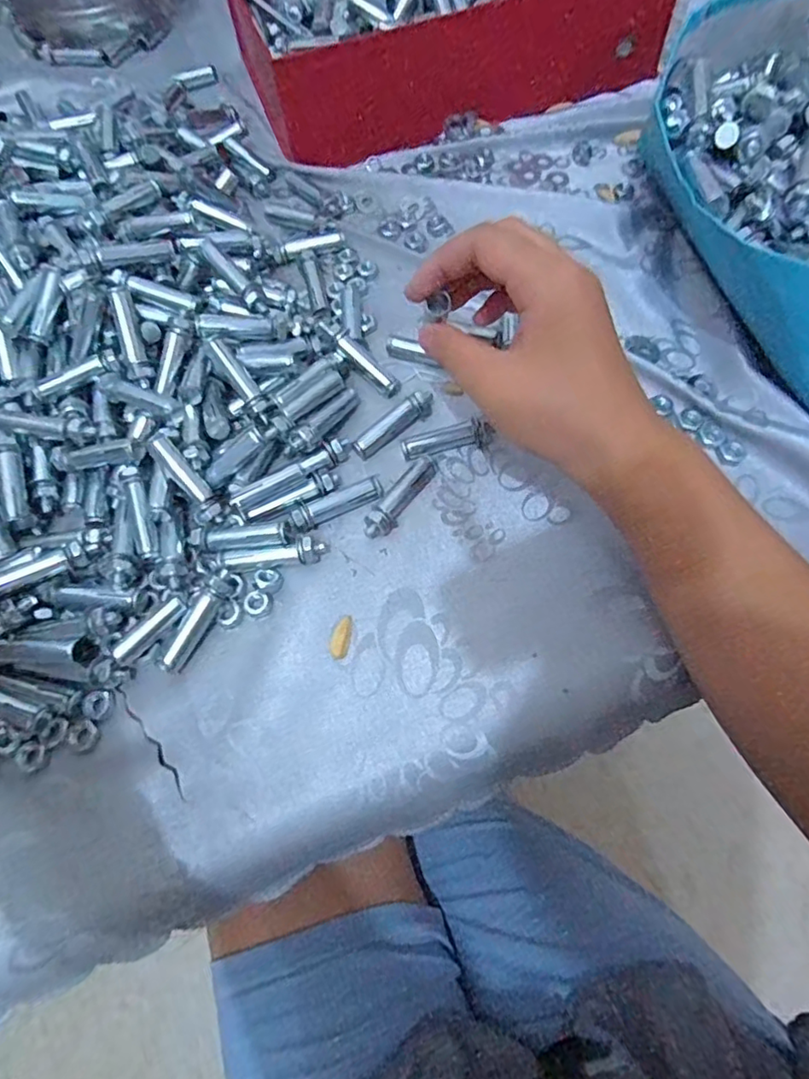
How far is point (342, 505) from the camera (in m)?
0.308
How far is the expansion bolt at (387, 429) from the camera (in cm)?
33.1
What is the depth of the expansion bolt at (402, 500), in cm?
31.3
